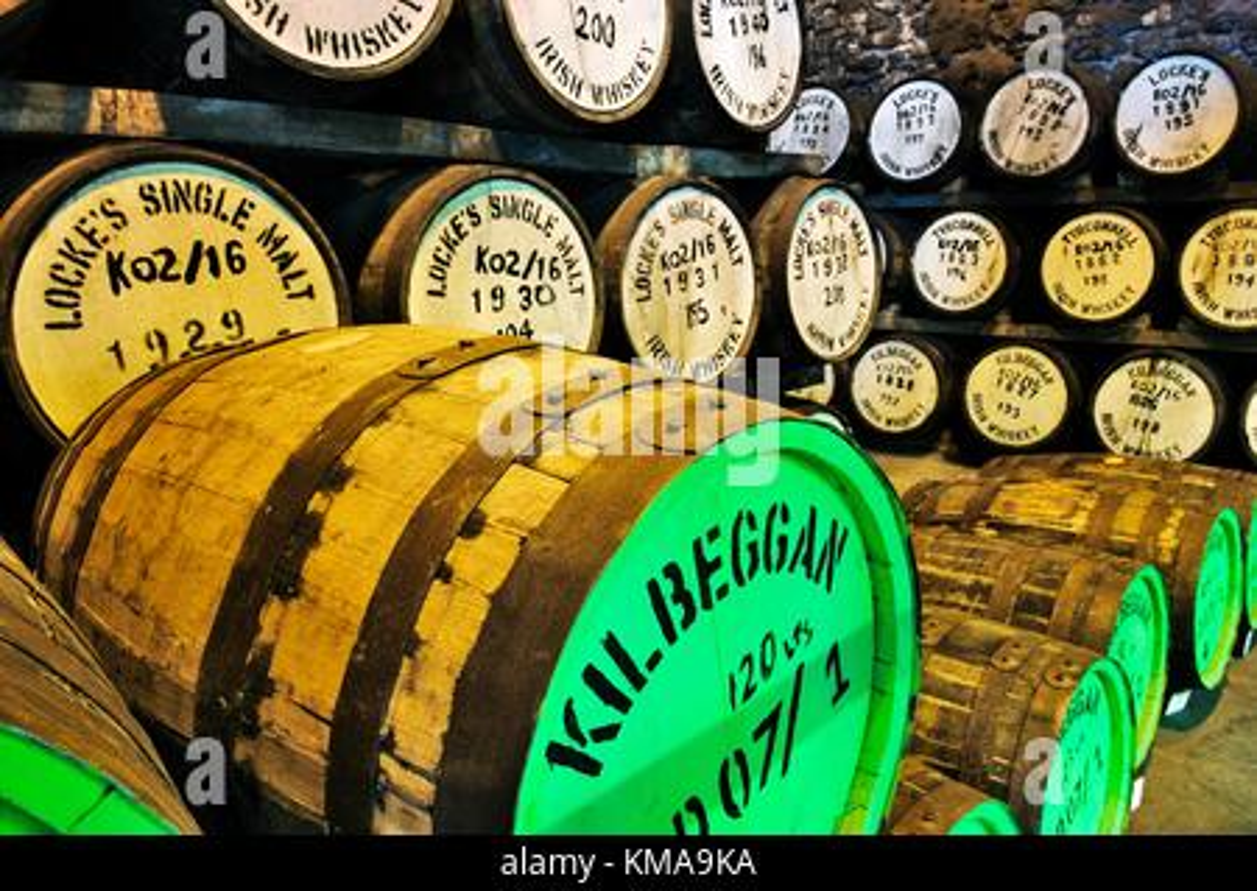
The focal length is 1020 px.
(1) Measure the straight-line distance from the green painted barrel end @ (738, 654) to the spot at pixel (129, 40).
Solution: 126.5 cm
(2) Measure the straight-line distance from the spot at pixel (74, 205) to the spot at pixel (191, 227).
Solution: 15.9 cm
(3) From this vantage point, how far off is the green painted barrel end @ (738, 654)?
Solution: 108.1 cm
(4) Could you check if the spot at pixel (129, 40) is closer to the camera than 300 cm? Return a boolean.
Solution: true
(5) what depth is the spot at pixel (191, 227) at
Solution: 145.7 cm
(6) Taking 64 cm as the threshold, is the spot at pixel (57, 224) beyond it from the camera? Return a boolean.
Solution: true
